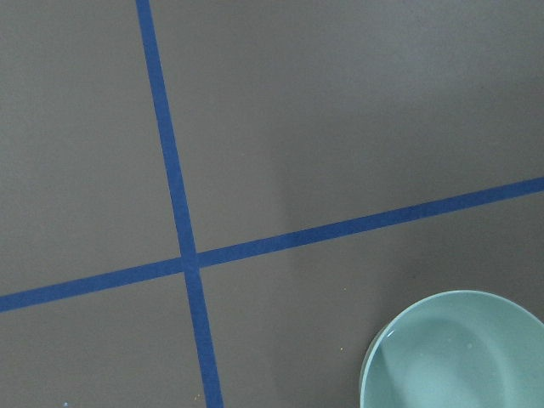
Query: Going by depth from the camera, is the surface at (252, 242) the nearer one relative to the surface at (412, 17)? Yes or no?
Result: yes
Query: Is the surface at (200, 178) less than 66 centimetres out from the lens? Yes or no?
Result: yes
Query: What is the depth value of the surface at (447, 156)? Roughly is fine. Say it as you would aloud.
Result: twenty-nine centimetres
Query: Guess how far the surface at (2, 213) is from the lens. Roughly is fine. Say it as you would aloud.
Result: twenty-six centimetres
